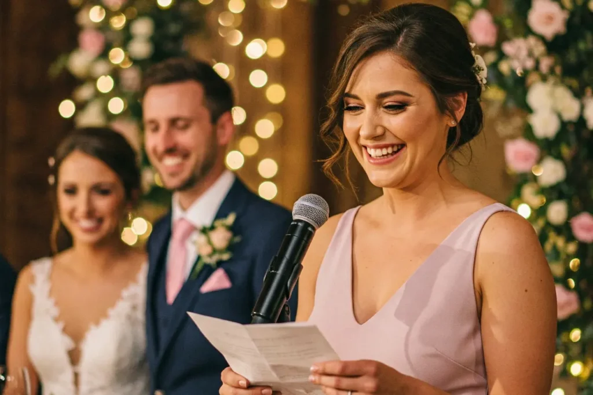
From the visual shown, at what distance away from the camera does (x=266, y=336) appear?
1.42m

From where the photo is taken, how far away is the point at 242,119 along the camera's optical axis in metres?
5.01

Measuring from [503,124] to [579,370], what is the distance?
1.13 meters

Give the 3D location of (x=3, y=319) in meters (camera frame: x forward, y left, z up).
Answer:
(3.23, 1.19, -0.50)

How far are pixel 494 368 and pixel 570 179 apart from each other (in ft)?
5.67

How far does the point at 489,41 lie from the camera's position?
3.21 m

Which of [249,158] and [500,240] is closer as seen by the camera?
[500,240]

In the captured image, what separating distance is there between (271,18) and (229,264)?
270 centimetres

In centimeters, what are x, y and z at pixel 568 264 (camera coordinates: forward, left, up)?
(319, -109, -27)

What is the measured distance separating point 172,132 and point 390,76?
4.86ft

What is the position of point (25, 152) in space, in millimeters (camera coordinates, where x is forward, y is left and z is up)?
(4902, 1674, 281)

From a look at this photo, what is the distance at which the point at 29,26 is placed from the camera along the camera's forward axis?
4.88 m

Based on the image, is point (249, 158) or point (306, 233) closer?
point (306, 233)

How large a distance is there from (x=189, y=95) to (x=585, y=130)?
1578 mm

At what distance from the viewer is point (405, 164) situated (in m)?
1.75

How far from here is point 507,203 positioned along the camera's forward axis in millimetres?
3287

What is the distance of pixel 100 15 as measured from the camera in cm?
414

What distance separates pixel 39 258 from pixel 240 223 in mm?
2502

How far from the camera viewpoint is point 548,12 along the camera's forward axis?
3.09m

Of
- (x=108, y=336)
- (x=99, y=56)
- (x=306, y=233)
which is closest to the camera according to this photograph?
(x=306, y=233)

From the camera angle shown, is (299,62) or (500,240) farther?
(299,62)

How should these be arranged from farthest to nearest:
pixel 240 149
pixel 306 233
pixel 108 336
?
pixel 240 149 > pixel 108 336 > pixel 306 233

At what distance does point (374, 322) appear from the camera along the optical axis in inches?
70.9
